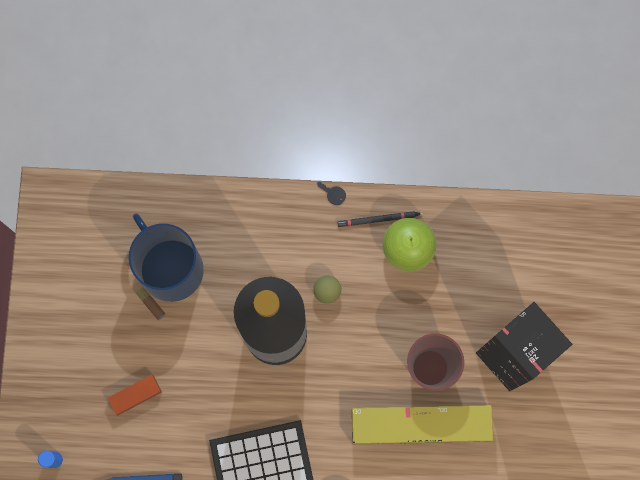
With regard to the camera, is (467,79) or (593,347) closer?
(593,347)

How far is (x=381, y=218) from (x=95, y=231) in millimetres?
411

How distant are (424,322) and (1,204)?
1.24m

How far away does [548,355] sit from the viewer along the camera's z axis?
62.52 inches

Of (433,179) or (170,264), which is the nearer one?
(170,264)

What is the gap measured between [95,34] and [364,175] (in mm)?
665

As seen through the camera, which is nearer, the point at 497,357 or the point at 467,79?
the point at 497,357

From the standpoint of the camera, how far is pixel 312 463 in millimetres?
1767

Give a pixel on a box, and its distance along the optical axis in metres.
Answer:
(524, 348), 1.590 metres

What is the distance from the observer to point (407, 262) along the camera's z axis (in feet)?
5.78

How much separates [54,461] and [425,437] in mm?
502

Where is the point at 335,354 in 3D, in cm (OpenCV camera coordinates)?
(2.2, 16.1, 179.6)

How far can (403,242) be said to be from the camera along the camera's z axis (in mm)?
1756

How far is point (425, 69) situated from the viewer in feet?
9.06

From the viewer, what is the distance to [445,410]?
1.74 meters

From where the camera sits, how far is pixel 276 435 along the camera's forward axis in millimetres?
1758

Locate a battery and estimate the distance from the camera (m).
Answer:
[150, 303], 1.796 m

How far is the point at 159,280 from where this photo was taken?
5.946 ft

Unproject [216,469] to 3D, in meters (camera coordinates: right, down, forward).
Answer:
(-0.142, 0.316, 1.752)
